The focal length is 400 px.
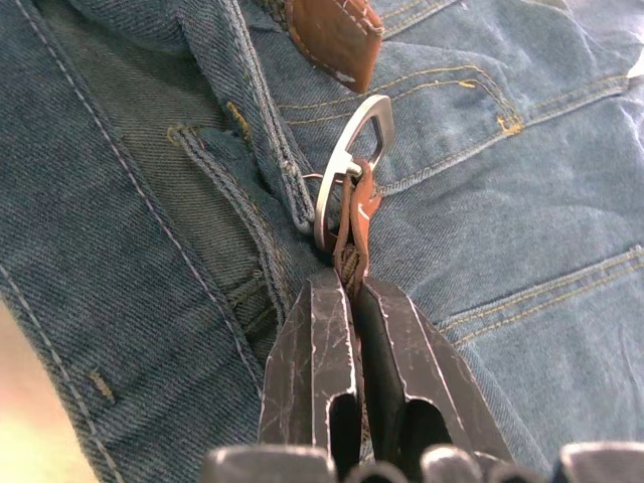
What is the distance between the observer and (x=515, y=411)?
0.484ft

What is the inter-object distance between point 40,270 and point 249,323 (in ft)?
0.166

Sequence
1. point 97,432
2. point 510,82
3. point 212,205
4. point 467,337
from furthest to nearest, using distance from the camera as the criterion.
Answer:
1. point 510,82
2. point 467,337
3. point 212,205
4. point 97,432

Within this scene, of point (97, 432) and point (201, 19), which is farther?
point (201, 19)

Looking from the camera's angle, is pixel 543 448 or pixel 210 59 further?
pixel 543 448

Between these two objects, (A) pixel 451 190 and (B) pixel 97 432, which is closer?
(B) pixel 97 432

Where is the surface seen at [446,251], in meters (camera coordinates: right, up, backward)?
(0.048, -0.004, -0.151)

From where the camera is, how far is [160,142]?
0.370 feet

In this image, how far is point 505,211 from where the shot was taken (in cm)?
17.5

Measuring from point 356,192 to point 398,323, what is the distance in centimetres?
4.0

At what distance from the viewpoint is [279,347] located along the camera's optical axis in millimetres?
68

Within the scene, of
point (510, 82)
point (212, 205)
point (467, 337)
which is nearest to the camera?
point (212, 205)

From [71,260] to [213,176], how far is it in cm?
4.1

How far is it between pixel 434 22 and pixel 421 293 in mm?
143

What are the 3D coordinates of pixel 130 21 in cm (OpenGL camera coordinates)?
(-5.7, 6.5, -11.8)

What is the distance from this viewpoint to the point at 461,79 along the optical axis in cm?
18.8

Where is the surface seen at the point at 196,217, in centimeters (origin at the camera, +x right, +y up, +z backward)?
(-3.4, 0.6, -11.0)

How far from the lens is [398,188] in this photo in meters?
0.148

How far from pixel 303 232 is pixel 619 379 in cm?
16.8

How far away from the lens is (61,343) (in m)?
0.089

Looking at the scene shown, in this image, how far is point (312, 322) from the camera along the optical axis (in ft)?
0.235

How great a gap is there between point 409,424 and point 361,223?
49mm

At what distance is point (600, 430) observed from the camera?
0.540ft
